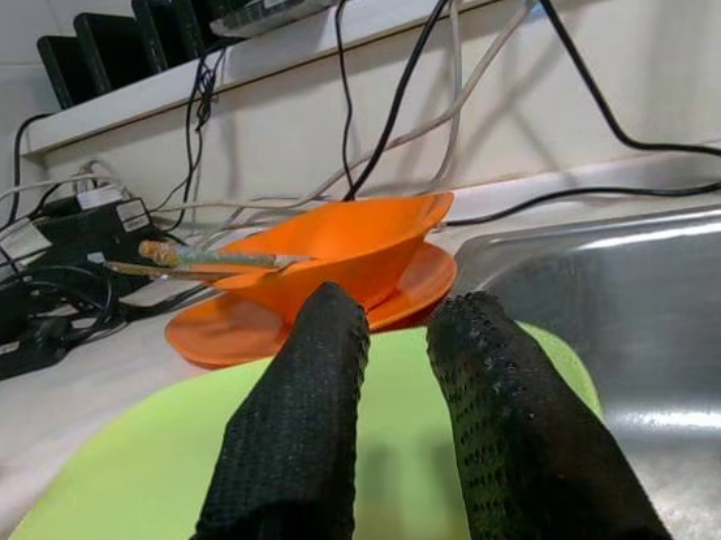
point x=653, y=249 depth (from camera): 39.6 cm.
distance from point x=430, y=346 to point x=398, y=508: 9.1 cm.
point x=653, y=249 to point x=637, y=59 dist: 17.6 cm.
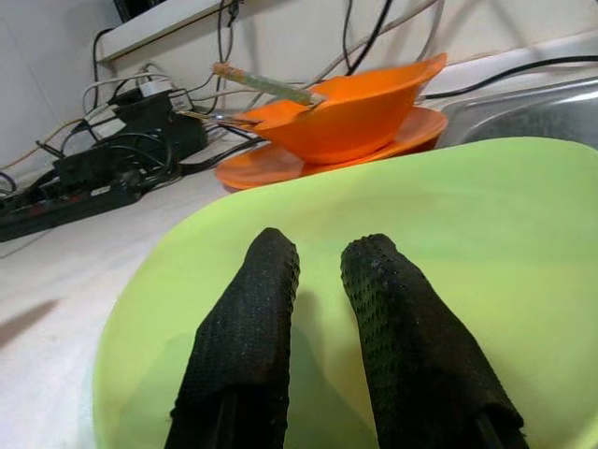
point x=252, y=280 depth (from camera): 7.5 cm.
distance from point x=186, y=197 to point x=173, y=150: 12.8 cm.
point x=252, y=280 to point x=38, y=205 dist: 51.9 cm.
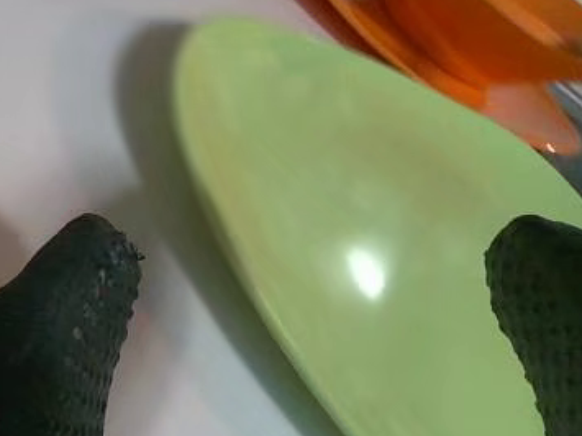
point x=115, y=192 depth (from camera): 16.7 cm.
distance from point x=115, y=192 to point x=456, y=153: 17.5 cm.
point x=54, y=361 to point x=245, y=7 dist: 24.3 cm.
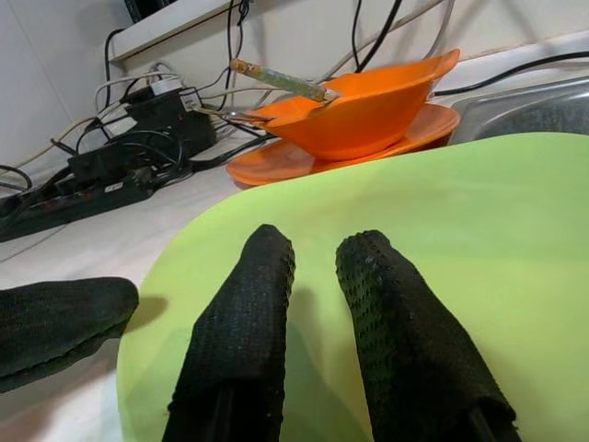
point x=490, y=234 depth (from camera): 15.2 cm.
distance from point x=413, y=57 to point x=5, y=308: 50.9 cm.
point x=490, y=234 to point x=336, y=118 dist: 15.9 cm.
